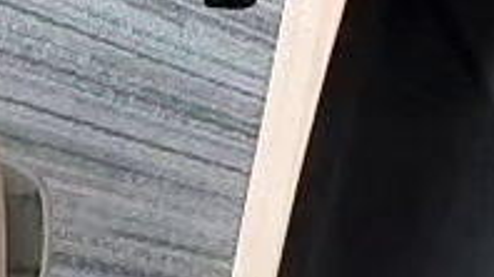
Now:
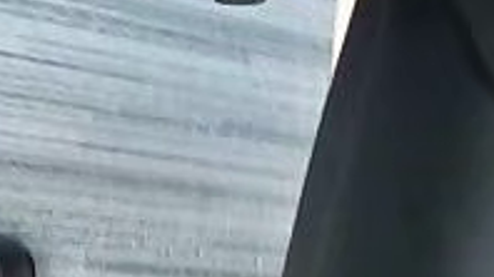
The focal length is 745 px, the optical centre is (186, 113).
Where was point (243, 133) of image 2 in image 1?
[167, 107]
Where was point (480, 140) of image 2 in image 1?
on the gripper
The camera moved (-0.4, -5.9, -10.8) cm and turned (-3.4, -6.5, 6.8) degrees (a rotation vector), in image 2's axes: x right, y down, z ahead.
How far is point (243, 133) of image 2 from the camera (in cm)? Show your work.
In image 1: (167, 107)
Lens distortion: small
With the camera's turn undone = (167, 107) rotated by (3.4, 6.5, -6.8) degrees = (248, 60)
Disparity in y = 60 - 133 = -73 px
Pixels from centre = 60 - 113 = -53 px
Depth = (focal length * move down - pixels from centre * move ahead) / disparity = (745 * (-5.9) - (-53) * (-10.8)) / (-73) = (-4395.5 - 572.4) / (-73) = -4967.9 / (-73) = 68.1 cm
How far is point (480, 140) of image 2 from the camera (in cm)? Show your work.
In image 1: it moves with the camera, so can't triangulate
Estimated depth ~ 4.6 cm
